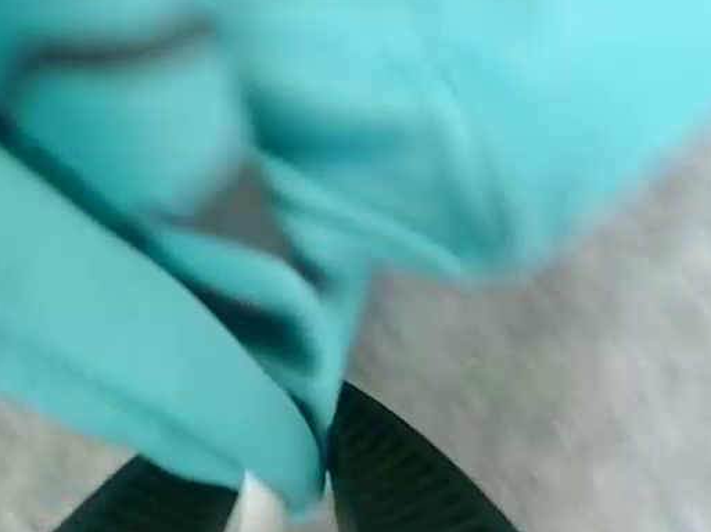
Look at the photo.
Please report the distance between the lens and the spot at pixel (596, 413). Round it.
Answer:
16 cm.
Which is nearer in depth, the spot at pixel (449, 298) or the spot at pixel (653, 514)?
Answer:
The spot at pixel (449, 298).
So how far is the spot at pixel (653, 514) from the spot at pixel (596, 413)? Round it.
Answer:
4 cm.
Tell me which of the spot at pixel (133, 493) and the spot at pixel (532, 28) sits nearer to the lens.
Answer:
The spot at pixel (133, 493).
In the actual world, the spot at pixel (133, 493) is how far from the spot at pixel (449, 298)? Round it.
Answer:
7 cm.
